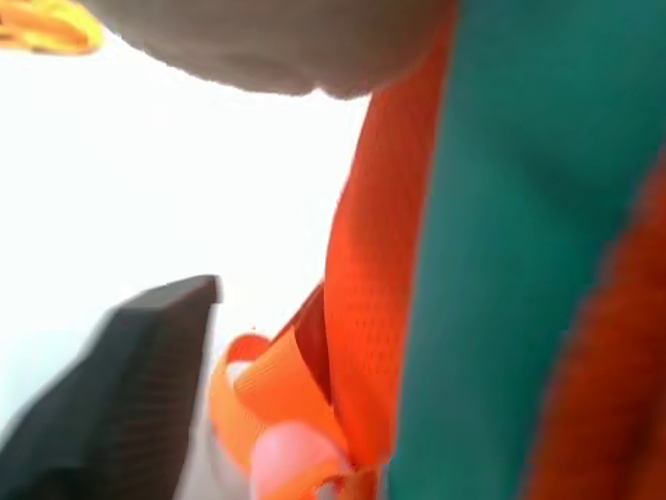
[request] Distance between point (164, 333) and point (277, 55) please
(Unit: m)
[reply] ~0.040 meters
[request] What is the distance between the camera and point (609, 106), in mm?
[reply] 55 millimeters.
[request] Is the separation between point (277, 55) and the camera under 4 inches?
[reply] Yes
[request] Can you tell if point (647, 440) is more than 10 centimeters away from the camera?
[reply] No
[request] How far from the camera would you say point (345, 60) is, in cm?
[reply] 6.8 centimeters, roughly.
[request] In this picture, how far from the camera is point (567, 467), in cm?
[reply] It's roughly 5.5 centimeters from the lens.
